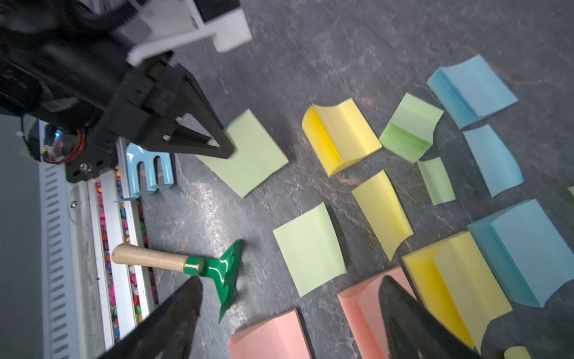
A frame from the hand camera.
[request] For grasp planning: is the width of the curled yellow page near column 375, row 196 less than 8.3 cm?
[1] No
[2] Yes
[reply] [2] Yes
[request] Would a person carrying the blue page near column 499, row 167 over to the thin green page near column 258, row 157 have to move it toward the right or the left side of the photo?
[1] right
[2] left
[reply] [2] left
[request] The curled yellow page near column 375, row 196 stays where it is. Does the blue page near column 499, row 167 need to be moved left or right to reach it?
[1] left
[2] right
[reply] [1] left
